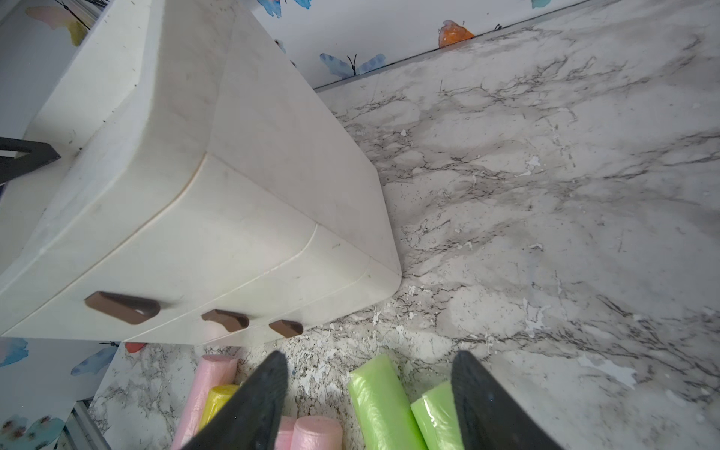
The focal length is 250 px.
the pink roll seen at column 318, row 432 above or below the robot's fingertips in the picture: below
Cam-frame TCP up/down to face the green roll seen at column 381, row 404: down
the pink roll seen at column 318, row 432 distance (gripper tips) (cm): 20.0
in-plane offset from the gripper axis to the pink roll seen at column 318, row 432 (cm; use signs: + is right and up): [-4.2, -18.3]
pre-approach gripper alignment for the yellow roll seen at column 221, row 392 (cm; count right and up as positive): [-17.4, -22.3]
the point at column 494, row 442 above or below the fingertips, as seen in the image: below
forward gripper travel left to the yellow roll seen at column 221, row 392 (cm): 12.6
